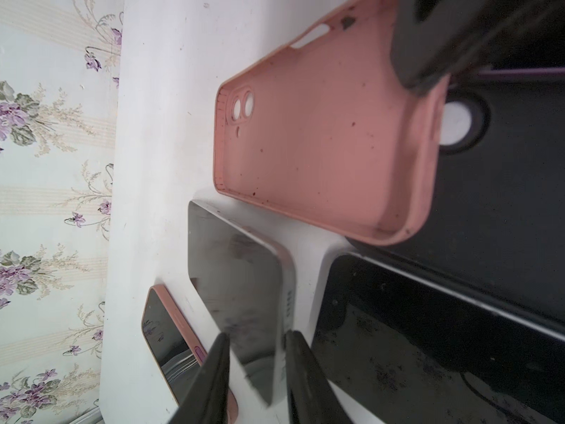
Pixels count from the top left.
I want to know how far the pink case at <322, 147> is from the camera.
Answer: 10.7 centimeters or so.
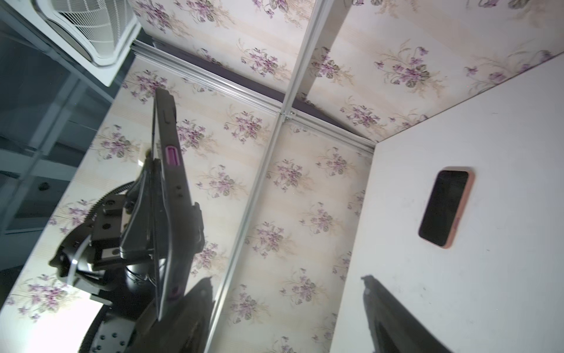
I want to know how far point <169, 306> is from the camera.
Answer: 8.2 centimeters or so.
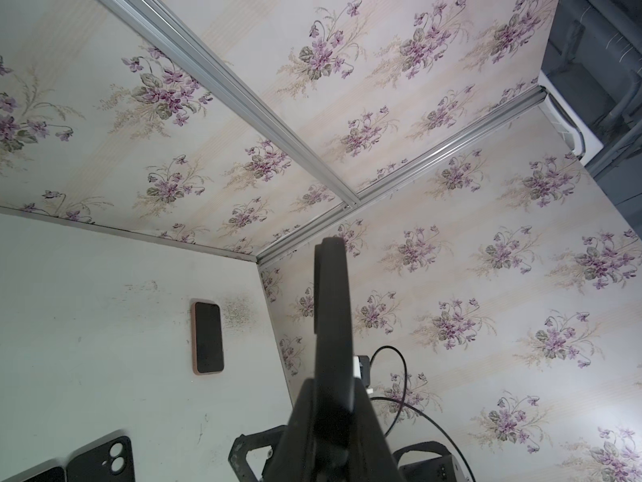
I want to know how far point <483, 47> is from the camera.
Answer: 54.5 centimeters or so.
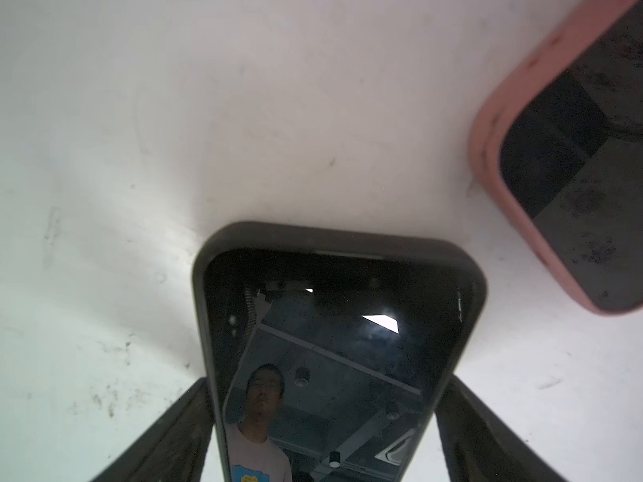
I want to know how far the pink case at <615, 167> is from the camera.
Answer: 5.6 centimeters or so.
